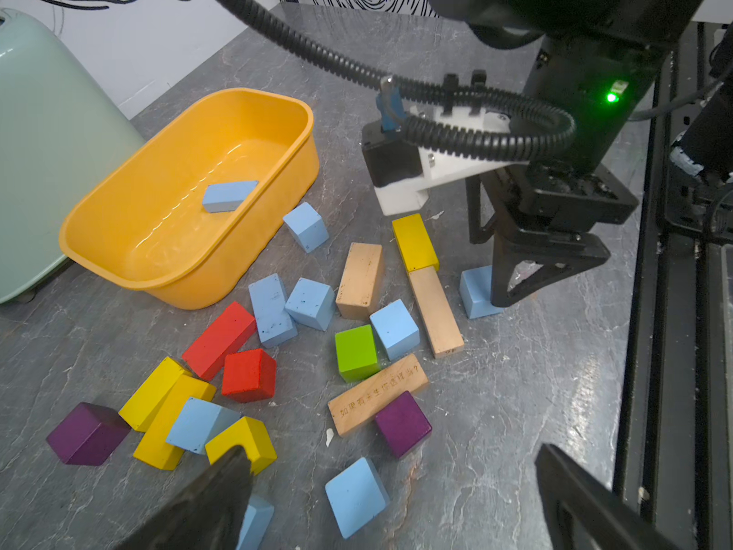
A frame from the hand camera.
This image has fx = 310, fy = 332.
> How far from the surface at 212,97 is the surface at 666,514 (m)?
0.543 metres.
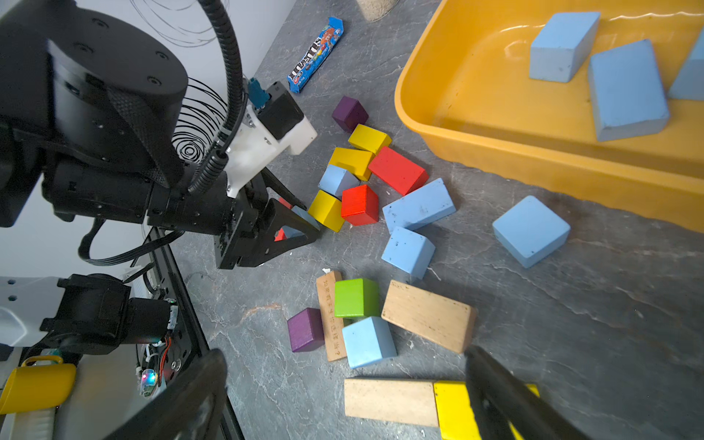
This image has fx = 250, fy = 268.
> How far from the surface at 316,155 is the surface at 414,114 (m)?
0.166 metres.
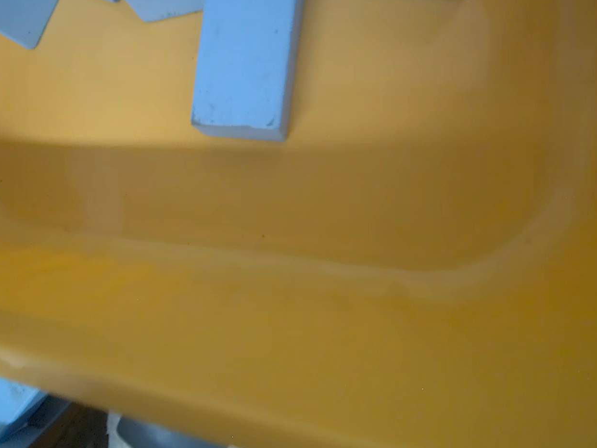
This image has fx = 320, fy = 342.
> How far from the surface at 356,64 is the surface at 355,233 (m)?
0.049 metres.
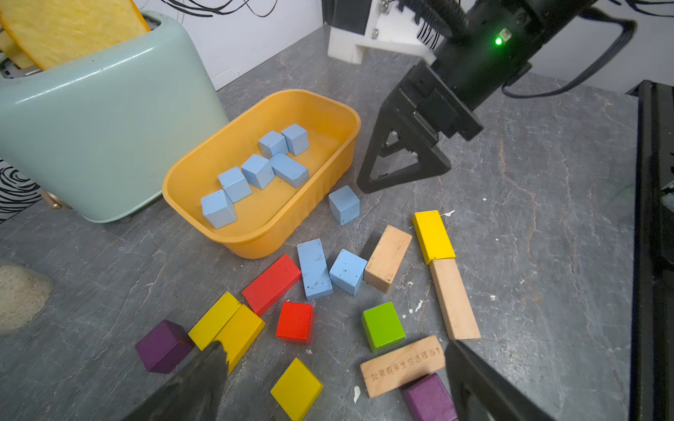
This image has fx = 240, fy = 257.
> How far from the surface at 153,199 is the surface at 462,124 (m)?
0.379 metres.
